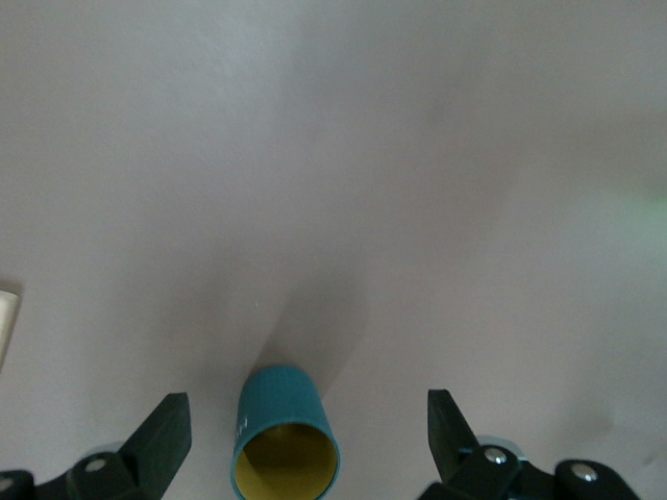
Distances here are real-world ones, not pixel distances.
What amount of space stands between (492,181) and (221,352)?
0.301 m

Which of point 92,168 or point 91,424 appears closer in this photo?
point 92,168

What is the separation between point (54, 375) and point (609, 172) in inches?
21.98

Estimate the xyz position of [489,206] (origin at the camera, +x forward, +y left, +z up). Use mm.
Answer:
(392, -149, 44)

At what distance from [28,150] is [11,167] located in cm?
1.8

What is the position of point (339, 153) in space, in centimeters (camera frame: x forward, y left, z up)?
(35.4, -0.3, 8.6)

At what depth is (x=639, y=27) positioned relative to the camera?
0.395 metres

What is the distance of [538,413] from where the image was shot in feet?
1.460

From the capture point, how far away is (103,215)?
324mm

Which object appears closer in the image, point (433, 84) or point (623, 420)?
point (433, 84)

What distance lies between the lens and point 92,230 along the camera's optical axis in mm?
324

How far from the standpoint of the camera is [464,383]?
41.9 cm

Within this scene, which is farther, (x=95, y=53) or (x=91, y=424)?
(x=91, y=424)

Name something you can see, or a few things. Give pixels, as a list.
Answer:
- cup (286, 435)

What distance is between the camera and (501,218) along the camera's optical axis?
0.397m

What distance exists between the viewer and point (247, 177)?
34.2cm

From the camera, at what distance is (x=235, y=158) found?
337mm

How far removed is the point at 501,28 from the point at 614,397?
422 mm
